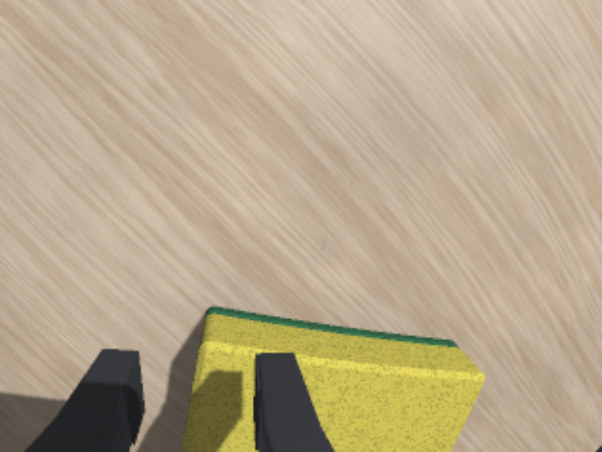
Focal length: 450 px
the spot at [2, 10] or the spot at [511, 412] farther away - the spot at [511, 412]
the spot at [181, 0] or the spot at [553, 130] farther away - the spot at [553, 130]
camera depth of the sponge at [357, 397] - 14.4 cm
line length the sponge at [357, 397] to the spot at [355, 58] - 11.6 cm
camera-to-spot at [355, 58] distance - 14.8 cm
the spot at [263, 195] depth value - 15.5 cm
